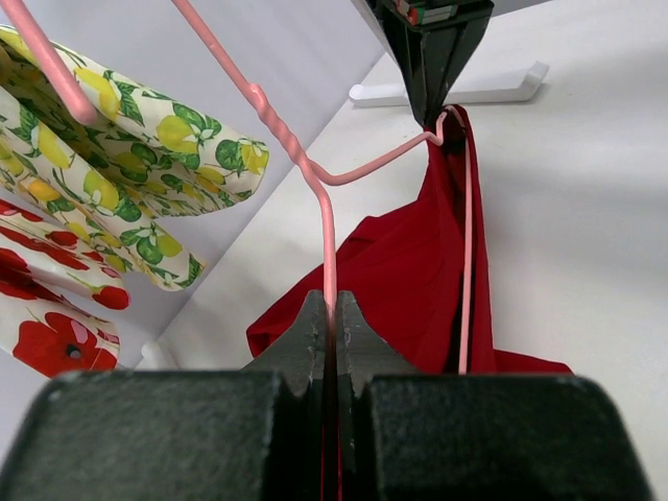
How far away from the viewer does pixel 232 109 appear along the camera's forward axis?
69.6cm

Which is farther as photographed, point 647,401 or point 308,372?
point 647,401

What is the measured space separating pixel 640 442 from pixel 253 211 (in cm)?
63.9

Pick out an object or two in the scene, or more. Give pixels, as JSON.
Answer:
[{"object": "hanger", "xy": [326, 240]}]

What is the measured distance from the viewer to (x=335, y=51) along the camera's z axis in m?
0.773

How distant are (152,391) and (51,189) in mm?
393

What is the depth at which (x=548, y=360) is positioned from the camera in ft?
0.899

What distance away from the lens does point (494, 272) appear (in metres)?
0.342

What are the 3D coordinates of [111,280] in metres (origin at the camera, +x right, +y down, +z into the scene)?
(-0.150, 0.023, 0.279)

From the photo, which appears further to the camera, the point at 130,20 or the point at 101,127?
the point at 130,20

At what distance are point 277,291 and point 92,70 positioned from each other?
0.350 m

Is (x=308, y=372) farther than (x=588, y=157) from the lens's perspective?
No

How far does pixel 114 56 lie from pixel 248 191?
46.1 centimetres

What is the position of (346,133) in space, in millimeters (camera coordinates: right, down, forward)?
(26, -197, 706)

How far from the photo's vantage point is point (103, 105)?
233 mm

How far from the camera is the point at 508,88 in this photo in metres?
0.450

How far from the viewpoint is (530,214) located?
0.353 m

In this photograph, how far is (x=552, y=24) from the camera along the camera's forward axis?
503 millimetres
